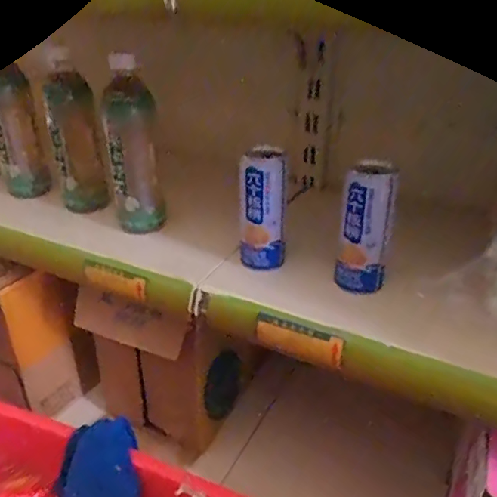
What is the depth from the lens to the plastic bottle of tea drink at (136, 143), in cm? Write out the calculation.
Edges: (121, 51), (140, 234)
True span parallel to the image plane ~ 22.5 cm
Span in pixels = sqrt((140 - 121)**2 + (234 - 51)**2) = 184 px
Focal length ~ 490 px
Depth = focal length * true span / span in pixels = 490 * 22.5 / 184 = 59.9 cm
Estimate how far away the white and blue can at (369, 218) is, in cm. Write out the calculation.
Edges: (373, 160), (358, 293)
True span parallel to the image plane ~ 13.8 cm
Span in pixels = sqrt((373 - 358)**2 + (293 - 160)**2) = 134 px
Depth = focal length * true span / span in pixels = 490 * 13.8 / 134 = 50.5 cm
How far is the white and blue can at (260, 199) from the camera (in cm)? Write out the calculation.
Edges: (262, 144), (262, 270)
True span parallel to the image plane ~ 13.8 cm
Span in pixels = 270 - 144 = 126 px
Depth = focal length * true span / span in pixels = 490 * 13.8 / 126 = 53.7 cm
